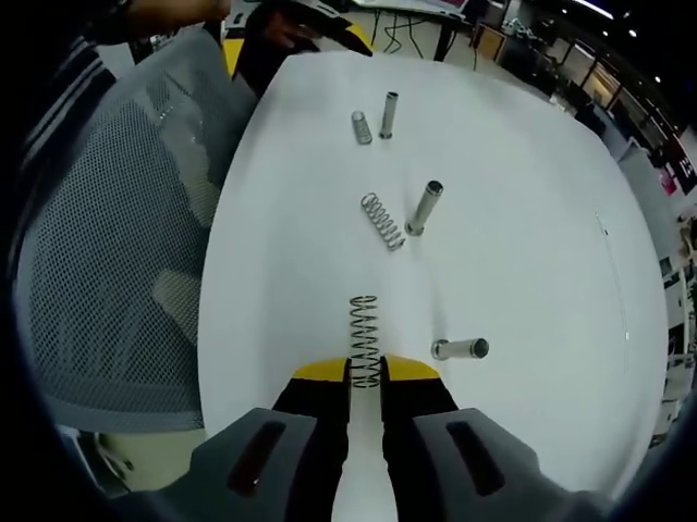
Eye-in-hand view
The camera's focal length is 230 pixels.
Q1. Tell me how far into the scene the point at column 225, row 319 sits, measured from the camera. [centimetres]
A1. approx. 15.7 cm

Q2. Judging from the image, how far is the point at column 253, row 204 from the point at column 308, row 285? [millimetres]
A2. approx. 97 mm

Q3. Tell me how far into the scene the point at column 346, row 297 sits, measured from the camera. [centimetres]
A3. approx. 17.1 cm

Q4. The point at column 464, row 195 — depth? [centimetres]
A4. approx. 21.7 cm

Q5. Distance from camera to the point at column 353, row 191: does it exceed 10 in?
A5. no

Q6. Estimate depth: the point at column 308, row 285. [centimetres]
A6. approx. 17.2 cm

